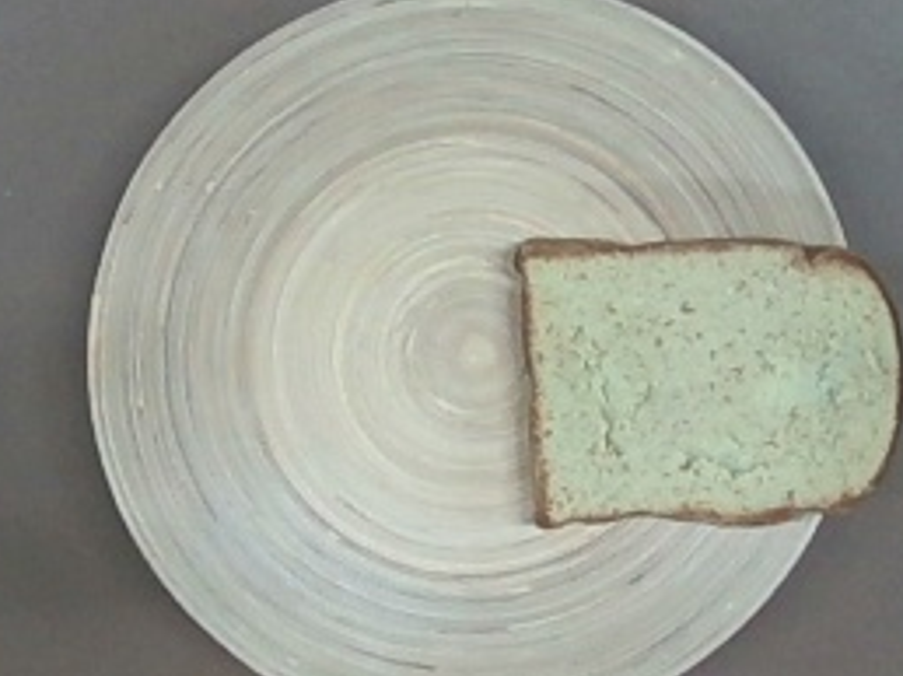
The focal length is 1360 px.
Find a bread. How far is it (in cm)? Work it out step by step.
Position in the image: (708, 383)
Edge pixels: (709, 240), (713, 524)
Size in pixels = √((713 - 709)² + (524 - 240)²) = 284 px
Physical size ≈ 11.0 cm
Depth = focal length · physical size / size in pixels = 1360 · 11.0 / 284 = 52.7 cm
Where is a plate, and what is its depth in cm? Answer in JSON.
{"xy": [292, 376], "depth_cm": 55.7}
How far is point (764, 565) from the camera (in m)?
0.55
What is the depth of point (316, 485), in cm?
56.1
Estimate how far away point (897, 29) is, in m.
0.54
